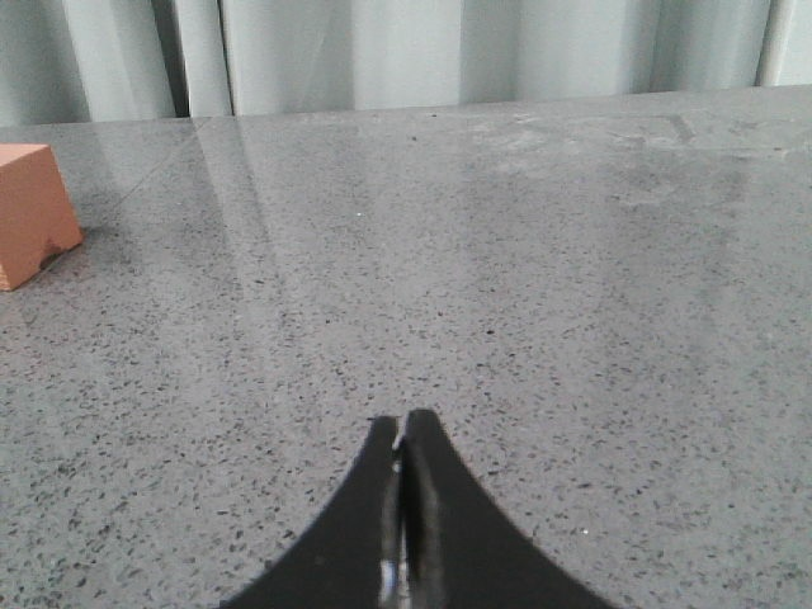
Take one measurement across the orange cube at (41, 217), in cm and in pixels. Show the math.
Physical size ≈ 6.6 cm
Edges: (41, 145), (41, 267)
Size in the image = 267 - 145 = 122 px
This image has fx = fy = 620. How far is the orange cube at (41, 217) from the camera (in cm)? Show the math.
Distance = focal length · physical size / size in the image = 620 · 6.6 / 122 = 33.5 cm
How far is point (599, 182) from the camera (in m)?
0.42
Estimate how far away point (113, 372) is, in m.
0.26
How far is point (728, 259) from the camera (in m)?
0.32
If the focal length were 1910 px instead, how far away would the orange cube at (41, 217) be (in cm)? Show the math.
Distance = focal length · physical size / size in the image = 1910 · 6.6 / 122 = 103.3 cm
